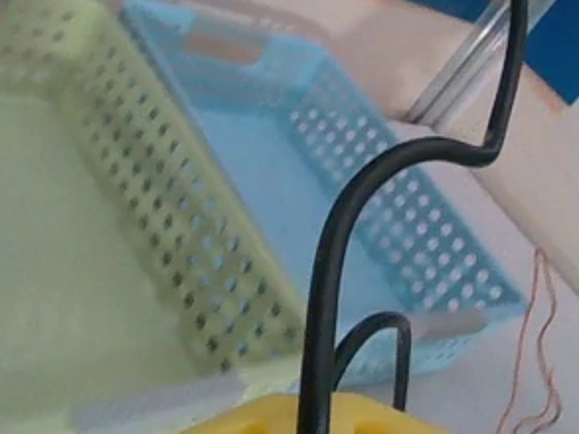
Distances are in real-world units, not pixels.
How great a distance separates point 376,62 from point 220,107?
255 millimetres

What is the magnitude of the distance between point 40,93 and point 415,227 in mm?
287

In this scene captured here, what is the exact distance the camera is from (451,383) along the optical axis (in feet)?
1.832

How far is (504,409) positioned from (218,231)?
27.8cm

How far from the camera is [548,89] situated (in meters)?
0.849

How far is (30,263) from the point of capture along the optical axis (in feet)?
1.370

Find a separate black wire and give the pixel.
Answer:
(327, 271)

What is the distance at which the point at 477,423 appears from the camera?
0.543m

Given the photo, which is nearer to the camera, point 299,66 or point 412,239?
point 412,239

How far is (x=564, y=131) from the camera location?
0.837m

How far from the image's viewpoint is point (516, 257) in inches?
30.79

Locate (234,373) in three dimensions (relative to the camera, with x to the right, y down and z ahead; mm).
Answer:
(-23, 64, 327)

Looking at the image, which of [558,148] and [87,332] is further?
[558,148]

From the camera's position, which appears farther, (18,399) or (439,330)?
(439,330)

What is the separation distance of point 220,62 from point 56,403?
32.3 centimetres

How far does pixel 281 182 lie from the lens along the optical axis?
625 mm

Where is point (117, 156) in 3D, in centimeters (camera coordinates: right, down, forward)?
(-10.7, -3.8, 48.3)

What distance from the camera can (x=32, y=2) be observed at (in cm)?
46.6
